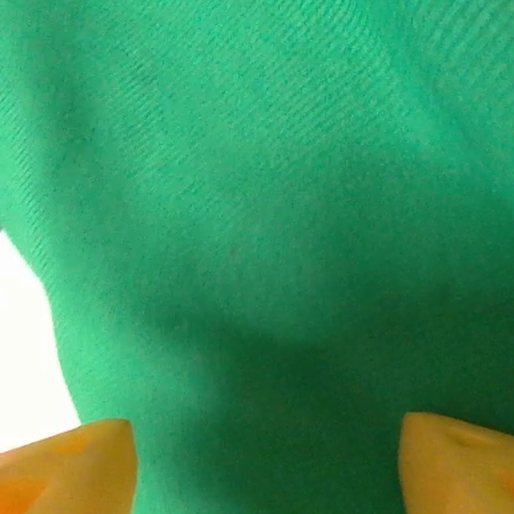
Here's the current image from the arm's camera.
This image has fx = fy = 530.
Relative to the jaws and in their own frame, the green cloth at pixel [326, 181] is 11 millimeters to the right, 42 millimeters up and 20 millimeters forward.
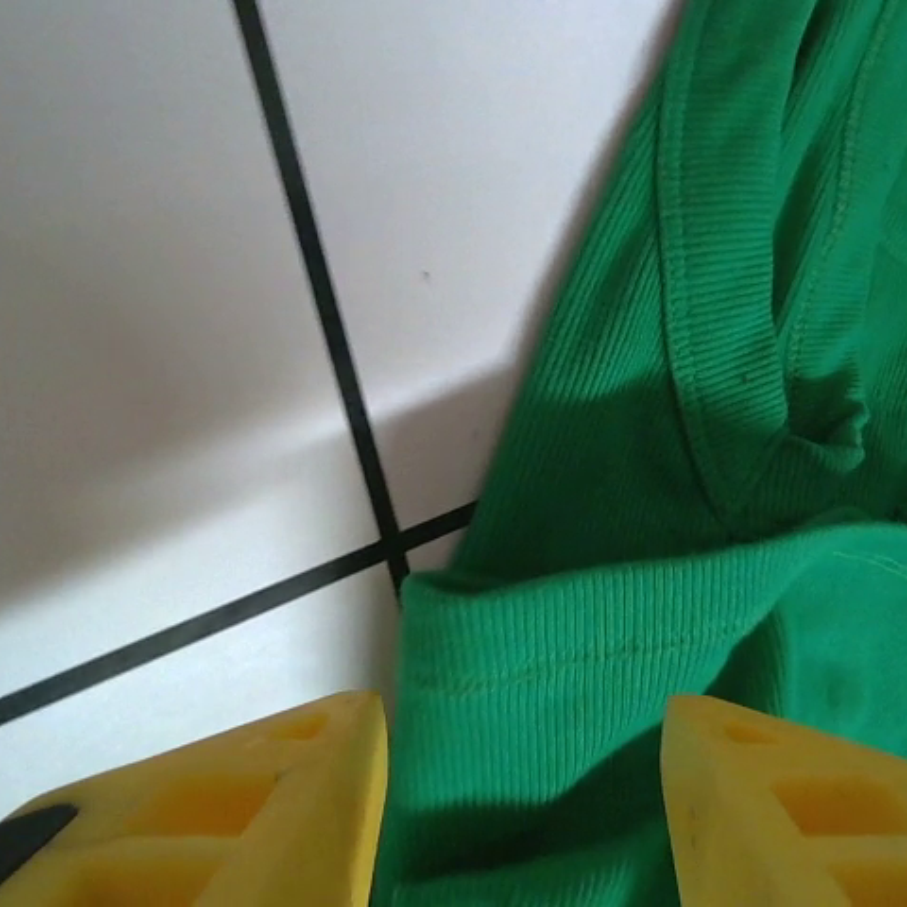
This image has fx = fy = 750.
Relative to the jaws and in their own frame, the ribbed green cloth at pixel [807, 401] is 69 millimeters to the right, 4 millimeters up and 99 millimeters forward.
